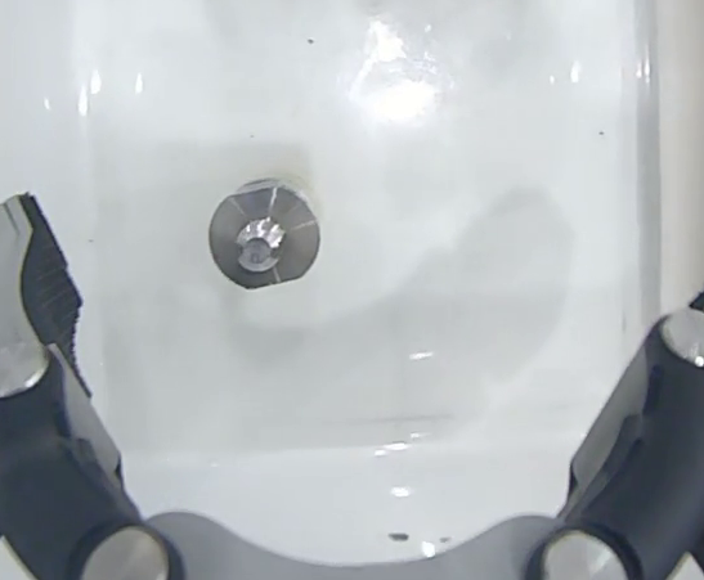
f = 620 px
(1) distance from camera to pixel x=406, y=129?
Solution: 179 millimetres
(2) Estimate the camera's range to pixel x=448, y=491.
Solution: 207 millimetres
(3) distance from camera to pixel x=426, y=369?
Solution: 198 millimetres
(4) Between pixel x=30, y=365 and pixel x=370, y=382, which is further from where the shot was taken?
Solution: pixel x=370, y=382
